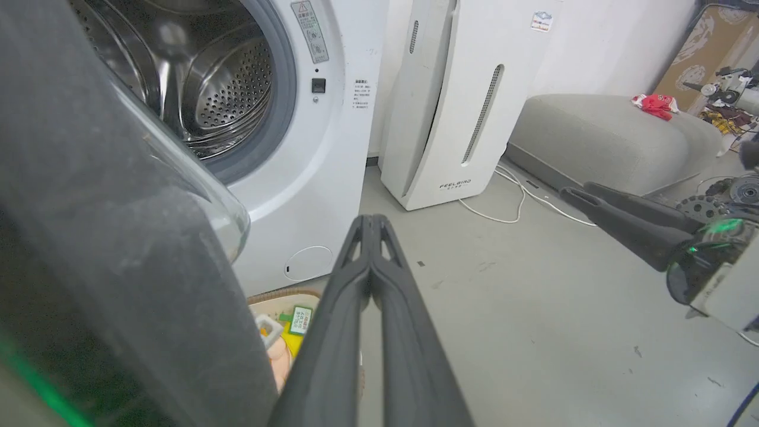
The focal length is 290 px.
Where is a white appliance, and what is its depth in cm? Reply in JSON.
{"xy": [478, 39], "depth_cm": 69.8}
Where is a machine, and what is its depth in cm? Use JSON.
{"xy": [251, 72], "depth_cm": 69.6}
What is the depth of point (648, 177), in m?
1.035
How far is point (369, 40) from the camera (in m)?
0.432
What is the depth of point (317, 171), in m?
0.530
